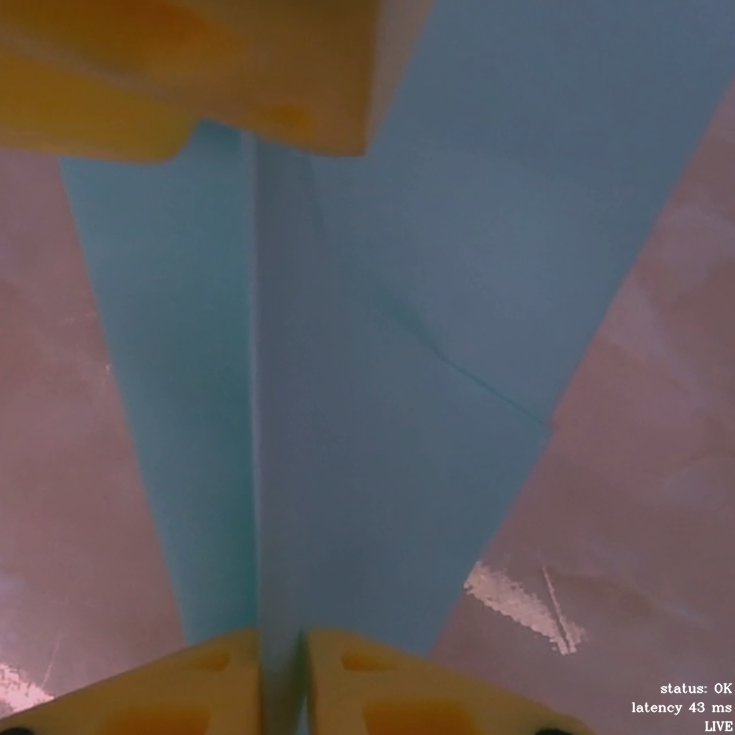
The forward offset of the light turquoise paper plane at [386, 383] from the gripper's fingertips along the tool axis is 1.3 in.
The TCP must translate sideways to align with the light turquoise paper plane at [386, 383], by 0.6 in right.
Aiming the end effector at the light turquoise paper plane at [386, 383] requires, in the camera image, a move up.
